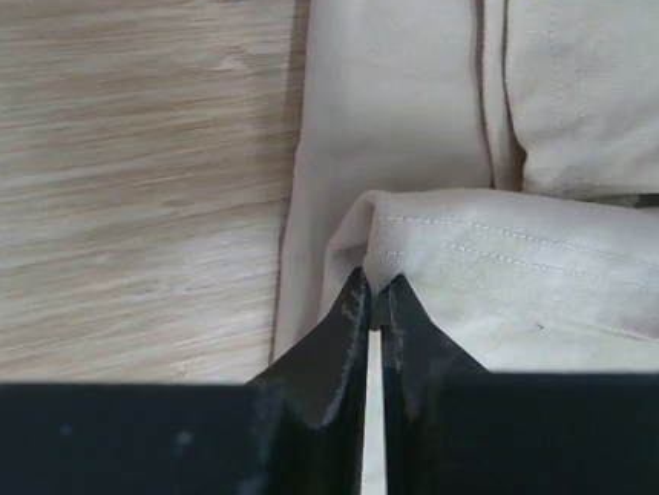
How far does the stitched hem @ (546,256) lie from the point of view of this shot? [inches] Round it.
About 6 in from the camera.
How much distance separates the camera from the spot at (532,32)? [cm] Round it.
Roughly 15 cm from the viewpoint.
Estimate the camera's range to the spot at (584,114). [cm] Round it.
Somewhere near 17 cm.
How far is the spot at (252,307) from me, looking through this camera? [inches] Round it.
Its depth is about 7 in.
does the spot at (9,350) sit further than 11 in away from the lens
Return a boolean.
False
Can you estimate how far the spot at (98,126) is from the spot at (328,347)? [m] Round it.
They're about 0.08 m apart.
